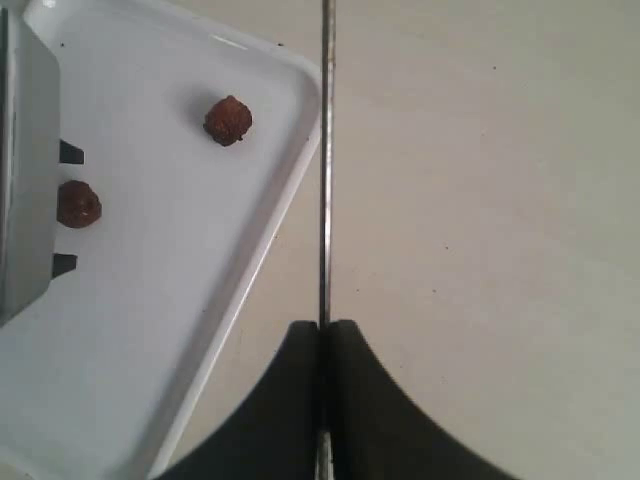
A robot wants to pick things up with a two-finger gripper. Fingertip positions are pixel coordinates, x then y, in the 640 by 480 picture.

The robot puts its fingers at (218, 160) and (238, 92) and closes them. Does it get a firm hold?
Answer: Yes

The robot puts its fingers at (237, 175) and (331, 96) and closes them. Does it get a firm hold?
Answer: No

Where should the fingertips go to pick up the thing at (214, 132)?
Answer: [[208, 101], [258, 153]]

